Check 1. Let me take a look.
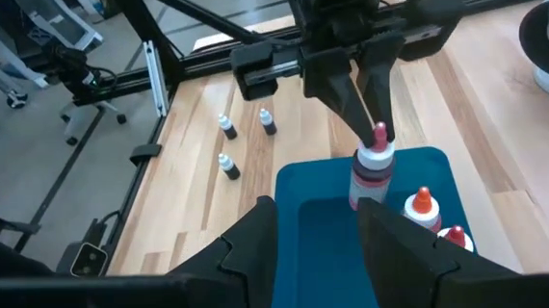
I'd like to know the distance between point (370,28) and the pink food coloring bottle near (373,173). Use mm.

113 mm.

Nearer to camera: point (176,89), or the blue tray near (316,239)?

The blue tray near (316,239).

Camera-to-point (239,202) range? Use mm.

445 mm.

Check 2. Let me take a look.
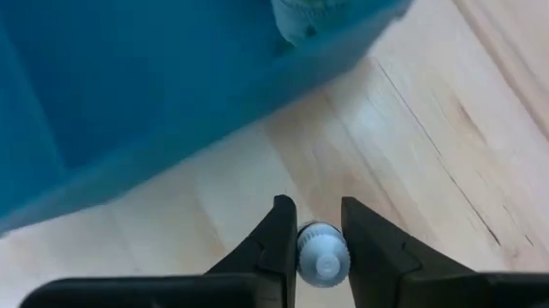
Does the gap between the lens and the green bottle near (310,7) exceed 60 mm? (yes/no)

Yes.

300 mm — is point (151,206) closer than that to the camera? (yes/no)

Yes.

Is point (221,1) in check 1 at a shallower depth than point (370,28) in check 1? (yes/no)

No.

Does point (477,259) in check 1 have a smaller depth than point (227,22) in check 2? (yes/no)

Yes.

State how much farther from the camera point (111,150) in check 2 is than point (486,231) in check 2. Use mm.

28 mm.

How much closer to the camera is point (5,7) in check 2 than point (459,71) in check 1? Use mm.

297 mm.

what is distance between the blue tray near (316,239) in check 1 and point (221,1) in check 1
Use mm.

3385 mm.

